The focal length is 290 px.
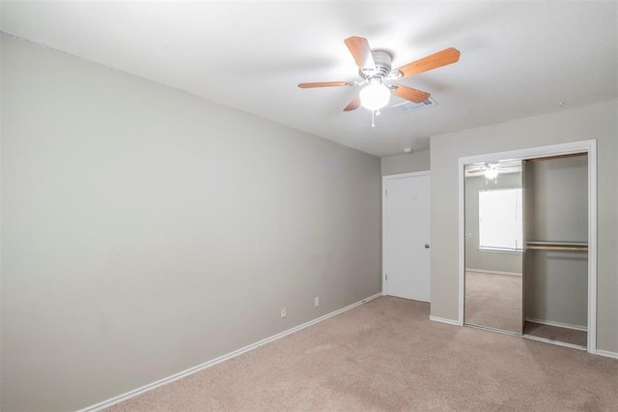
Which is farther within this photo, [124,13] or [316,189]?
[316,189]

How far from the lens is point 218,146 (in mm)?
2902

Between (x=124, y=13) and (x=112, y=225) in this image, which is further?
(x=112, y=225)

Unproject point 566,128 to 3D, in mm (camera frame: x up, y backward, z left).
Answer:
(844, -3143, -2794)

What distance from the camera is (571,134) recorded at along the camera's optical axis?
3113mm

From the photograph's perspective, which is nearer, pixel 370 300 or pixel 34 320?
pixel 34 320

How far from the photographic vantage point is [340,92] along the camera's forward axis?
264 cm

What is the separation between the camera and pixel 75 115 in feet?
6.72

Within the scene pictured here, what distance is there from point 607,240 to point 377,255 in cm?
297

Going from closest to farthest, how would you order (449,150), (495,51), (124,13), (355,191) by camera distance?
(124,13) → (495,51) → (449,150) → (355,191)

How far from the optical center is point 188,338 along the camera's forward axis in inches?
103

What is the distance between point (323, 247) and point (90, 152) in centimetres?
283

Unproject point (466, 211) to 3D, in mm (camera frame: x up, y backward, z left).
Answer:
(-71, -3859, -2105)

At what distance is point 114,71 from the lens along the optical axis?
2240 mm

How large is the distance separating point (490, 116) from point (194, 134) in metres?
3.21

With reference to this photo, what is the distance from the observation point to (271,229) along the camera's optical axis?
3.39m

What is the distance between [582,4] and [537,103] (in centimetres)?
160

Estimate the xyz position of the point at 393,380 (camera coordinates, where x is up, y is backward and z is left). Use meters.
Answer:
(-1.50, -2.49, -0.73)

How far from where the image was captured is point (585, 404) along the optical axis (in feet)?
7.13

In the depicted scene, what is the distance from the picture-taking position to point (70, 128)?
6.64ft

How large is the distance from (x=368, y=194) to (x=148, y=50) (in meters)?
3.82

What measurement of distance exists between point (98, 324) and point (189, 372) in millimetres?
920

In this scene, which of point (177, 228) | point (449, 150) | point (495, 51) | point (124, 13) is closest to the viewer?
point (124, 13)
